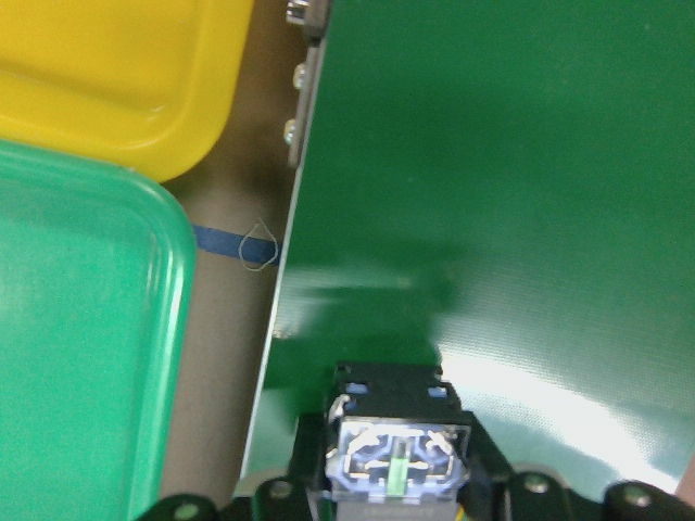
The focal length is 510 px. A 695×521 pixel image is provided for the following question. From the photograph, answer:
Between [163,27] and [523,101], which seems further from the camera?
[163,27]

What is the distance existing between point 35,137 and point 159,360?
0.292 ft

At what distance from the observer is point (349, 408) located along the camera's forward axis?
0.128m

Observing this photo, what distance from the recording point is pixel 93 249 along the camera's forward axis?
202mm

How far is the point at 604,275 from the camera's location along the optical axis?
150 mm

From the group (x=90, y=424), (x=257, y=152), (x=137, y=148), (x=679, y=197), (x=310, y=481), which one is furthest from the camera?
(x=90, y=424)

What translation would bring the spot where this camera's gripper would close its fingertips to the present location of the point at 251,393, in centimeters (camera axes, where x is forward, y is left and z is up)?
(7.1, 5.7, -0.3)

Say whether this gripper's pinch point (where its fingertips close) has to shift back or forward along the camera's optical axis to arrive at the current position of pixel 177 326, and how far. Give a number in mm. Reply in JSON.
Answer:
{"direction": "forward", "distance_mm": 27}

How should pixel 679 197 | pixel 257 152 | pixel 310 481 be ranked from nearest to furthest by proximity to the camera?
pixel 310 481, pixel 679 197, pixel 257 152

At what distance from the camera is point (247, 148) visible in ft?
0.655

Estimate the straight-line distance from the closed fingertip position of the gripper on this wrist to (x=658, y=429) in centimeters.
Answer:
9.1

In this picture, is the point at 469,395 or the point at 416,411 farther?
the point at 469,395

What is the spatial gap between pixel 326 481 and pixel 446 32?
0.119m

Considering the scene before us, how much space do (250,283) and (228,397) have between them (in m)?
0.057

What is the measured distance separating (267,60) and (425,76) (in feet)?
0.269

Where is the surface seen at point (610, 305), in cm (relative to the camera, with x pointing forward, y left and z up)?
(15.3, -7.9, -1.4)

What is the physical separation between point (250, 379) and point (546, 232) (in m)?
0.146

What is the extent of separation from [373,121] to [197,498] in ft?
0.323

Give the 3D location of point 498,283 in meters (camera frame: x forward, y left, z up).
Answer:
(0.150, -0.044, -0.007)

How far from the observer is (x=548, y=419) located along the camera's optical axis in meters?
0.163

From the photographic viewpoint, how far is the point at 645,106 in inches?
5.38

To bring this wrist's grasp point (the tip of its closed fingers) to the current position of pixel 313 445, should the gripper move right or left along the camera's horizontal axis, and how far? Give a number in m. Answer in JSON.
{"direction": "left", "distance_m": 0.022}

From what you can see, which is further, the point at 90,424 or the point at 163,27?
the point at 90,424

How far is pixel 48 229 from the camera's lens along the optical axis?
0.199 metres

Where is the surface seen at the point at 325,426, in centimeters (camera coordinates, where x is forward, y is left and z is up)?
(13.9, 0.7, -4.5)

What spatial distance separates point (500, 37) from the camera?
0.429 feet

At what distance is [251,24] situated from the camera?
7.35 inches
